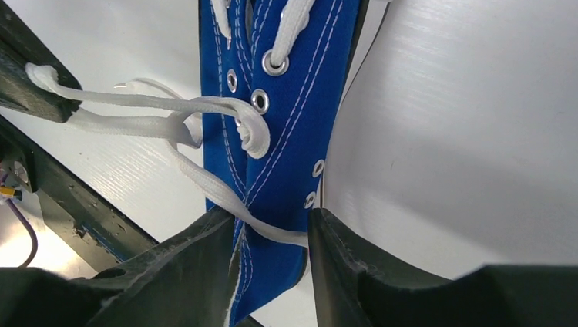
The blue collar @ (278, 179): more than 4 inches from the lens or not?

Yes

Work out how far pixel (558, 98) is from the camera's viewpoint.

4.9 inches

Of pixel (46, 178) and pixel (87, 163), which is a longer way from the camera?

Pixel (46, 178)

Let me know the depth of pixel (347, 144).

6.9 inches

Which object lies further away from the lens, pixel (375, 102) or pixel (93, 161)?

Pixel (93, 161)

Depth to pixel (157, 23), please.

8.4 inches

